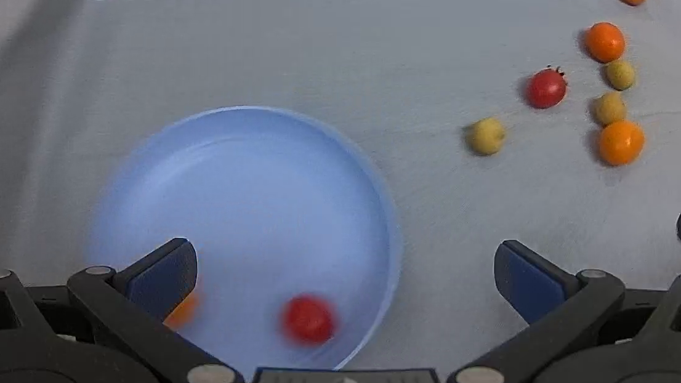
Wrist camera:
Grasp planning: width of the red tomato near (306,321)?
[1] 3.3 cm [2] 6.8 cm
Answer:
[1]
